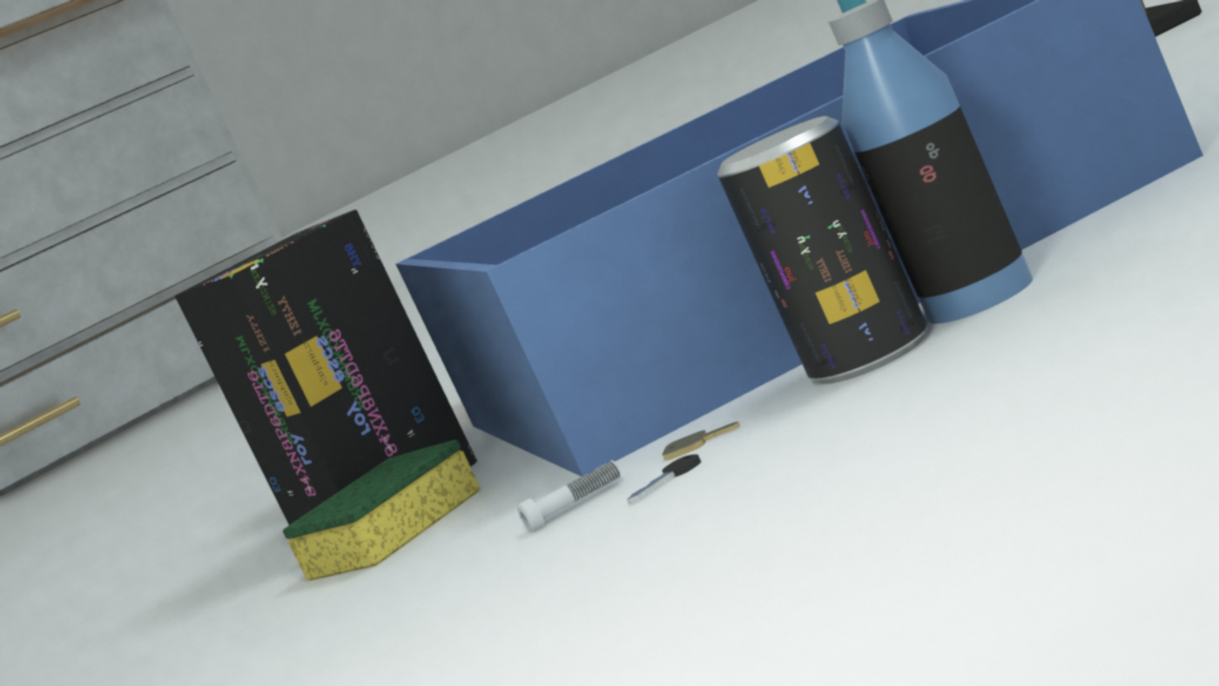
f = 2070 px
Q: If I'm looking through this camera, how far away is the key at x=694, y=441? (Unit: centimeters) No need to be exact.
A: Approx. 104 cm
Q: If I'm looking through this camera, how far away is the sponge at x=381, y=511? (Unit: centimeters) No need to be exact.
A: Approx. 111 cm
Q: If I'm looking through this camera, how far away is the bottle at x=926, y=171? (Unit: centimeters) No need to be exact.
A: Approx. 103 cm
